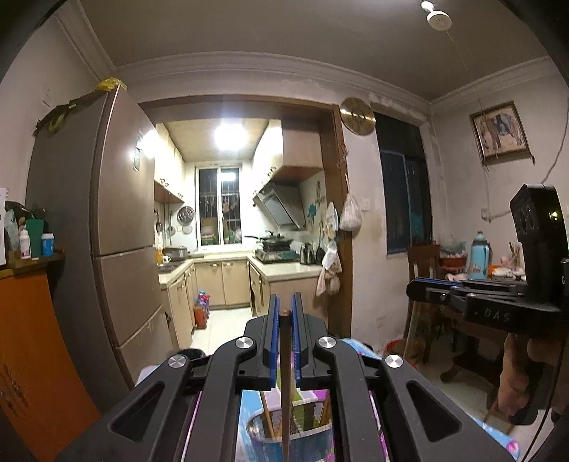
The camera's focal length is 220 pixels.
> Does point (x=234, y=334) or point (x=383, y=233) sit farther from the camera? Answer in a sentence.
My answer is point (x=234, y=334).
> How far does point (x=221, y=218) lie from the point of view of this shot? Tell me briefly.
Depth: 11.6 feet.
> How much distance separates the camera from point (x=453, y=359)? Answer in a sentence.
The camera is 3.9 feet from point (x=453, y=359).
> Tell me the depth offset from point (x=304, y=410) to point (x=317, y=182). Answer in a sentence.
I'd say 5.5 feet.
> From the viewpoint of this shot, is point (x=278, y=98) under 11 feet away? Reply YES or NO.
YES
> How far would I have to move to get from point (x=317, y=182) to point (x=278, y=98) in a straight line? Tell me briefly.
About 2.8 feet, straight-line.
